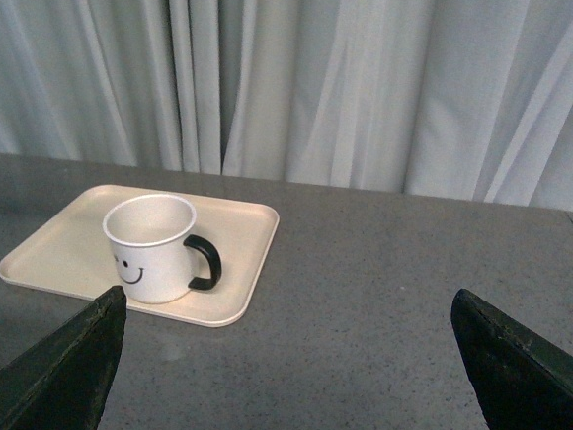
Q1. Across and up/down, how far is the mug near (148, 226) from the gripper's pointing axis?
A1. Left 13.8 centimeters; down 18.0 centimeters

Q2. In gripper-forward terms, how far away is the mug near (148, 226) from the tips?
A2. About 31.9 centimeters

